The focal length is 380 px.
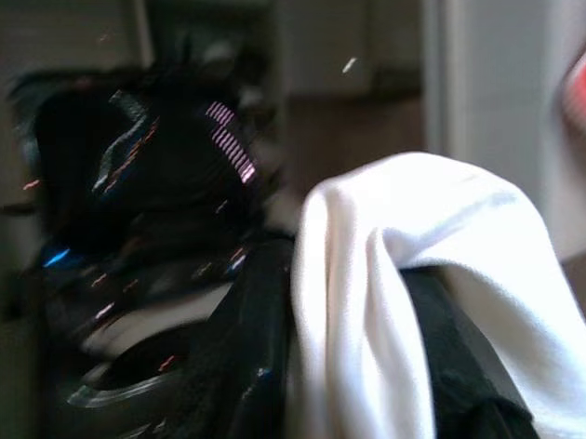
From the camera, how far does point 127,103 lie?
758 millimetres

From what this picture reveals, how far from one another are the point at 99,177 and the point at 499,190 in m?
0.746

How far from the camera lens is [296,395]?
0.061 meters

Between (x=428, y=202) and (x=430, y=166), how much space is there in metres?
0.014

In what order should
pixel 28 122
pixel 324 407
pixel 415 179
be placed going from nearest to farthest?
pixel 324 407 < pixel 415 179 < pixel 28 122

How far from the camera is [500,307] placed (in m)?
0.075

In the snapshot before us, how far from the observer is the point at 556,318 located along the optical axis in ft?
0.242

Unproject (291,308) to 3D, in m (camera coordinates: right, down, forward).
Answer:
(0.000, 0.015, 0.065)

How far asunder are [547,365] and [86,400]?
1.894ft

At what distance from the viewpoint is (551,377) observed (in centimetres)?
7.5

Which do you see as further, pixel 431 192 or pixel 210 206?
pixel 210 206

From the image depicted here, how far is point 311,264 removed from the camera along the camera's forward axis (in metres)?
0.068

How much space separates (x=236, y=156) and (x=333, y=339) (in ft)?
2.713

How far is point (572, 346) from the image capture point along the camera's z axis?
7.2cm

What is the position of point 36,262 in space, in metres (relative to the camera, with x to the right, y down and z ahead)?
(-0.486, 0.082, 0.720)

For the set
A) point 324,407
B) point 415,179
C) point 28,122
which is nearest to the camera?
point 324,407

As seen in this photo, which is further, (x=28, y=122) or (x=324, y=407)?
(x=28, y=122)

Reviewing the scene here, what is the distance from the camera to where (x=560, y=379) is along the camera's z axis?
7.3 centimetres

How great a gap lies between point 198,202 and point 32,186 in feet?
0.984

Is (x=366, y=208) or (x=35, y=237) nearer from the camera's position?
(x=366, y=208)

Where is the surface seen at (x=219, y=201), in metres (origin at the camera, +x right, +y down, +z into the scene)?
(-0.163, -0.040, 0.839)

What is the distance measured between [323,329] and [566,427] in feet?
0.184

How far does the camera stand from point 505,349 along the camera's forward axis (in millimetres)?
76
